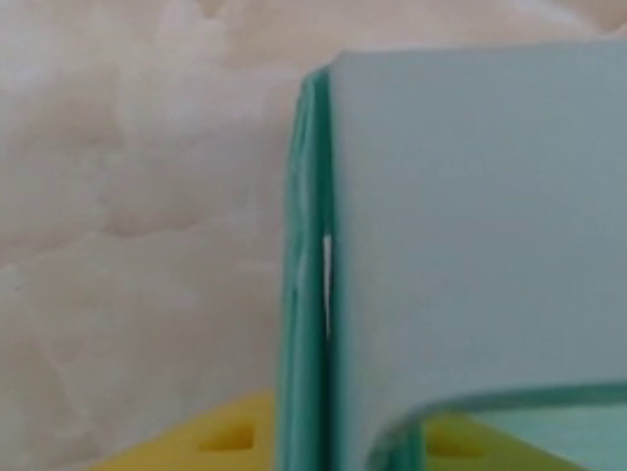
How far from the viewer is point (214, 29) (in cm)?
21.6

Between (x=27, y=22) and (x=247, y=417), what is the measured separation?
158 mm

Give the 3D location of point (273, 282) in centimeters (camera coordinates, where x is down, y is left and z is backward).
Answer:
(0.8, 0.7, -17.5)

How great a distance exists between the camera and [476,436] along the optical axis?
83mm

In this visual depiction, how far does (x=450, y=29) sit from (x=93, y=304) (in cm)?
10.3

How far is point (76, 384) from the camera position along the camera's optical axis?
16.5cm

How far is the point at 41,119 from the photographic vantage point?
200 millimetres

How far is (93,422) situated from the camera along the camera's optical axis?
161mm

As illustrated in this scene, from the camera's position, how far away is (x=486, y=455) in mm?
80

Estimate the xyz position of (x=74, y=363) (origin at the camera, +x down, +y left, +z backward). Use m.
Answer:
(0.022, 0.041, -0.167)

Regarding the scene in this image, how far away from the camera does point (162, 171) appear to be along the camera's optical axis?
191mm

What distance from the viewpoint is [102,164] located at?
193mm

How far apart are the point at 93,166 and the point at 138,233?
20mm

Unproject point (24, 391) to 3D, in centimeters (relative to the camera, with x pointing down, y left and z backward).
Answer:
(2.6, 4.9, -16.4)

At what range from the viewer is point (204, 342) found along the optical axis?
16.9 cm
